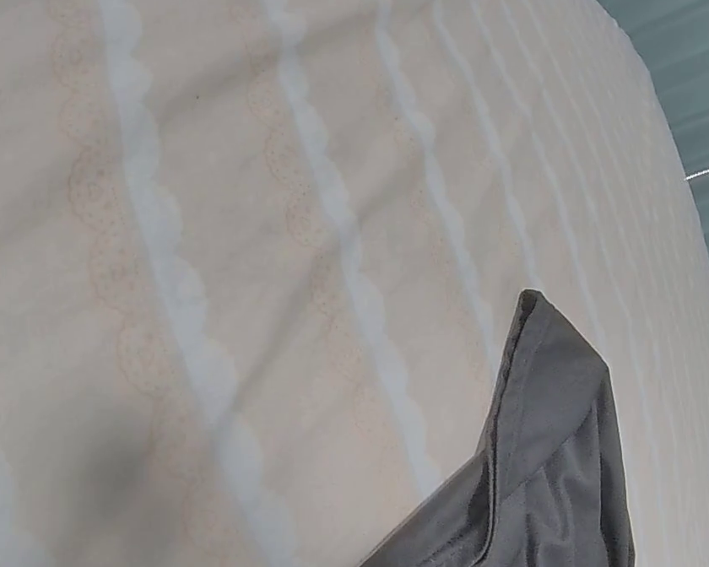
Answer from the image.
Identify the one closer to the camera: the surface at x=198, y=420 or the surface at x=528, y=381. the surface at x=198, y=420
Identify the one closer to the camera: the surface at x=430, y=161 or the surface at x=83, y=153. the surface at x=83, y=153
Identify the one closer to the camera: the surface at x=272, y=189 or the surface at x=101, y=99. the surface at x=101, y=99
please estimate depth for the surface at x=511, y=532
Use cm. 19.2 cm
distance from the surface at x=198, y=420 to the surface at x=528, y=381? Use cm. 17.9 cm
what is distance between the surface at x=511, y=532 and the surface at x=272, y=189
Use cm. 20.1 cm
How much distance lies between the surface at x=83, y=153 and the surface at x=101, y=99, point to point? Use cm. 2.3 cm
